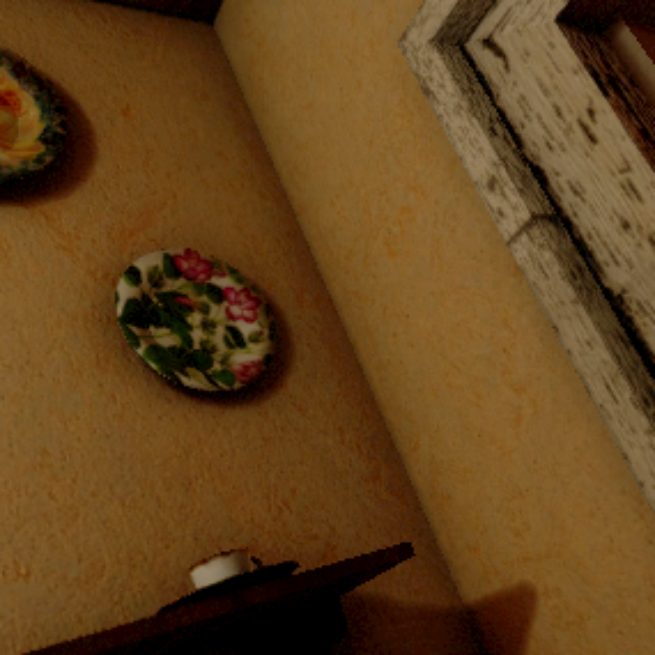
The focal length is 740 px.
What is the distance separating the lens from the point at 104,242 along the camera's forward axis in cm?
134

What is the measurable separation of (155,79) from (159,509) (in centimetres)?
99

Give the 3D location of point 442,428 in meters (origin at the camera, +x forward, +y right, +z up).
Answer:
(1.30, 0.20, -0.19)

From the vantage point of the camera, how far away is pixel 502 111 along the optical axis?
1164 mm

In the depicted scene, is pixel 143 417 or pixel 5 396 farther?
pixel 143 417

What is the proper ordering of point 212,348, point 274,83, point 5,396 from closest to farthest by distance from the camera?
point 5,396 → point 212,348 → point 274,83

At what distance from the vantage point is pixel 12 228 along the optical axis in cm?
126

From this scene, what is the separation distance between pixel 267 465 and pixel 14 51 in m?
0.97

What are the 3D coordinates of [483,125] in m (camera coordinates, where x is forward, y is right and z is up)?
(1.15, 0.23, 0.30)

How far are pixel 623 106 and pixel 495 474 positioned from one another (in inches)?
22.6

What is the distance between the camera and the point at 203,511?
1.13 m

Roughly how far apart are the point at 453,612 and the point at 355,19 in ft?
3.60

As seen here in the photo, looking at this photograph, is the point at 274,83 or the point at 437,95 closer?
the point at 437,95

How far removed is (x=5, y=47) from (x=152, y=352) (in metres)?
0.68

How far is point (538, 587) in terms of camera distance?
3.73ft

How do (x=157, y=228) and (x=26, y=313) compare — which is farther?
(x=157, y=228)

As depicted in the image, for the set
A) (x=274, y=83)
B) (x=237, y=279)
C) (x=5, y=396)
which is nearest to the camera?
(x=5, y=396)

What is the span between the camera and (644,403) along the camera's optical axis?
95 centimetres

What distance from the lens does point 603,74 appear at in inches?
42.1

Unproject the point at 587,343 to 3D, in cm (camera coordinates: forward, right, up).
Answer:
(101, 35, -3)

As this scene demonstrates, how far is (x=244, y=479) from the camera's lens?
1199mm

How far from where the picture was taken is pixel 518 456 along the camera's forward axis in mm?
1163

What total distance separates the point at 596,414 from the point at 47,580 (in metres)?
0.80
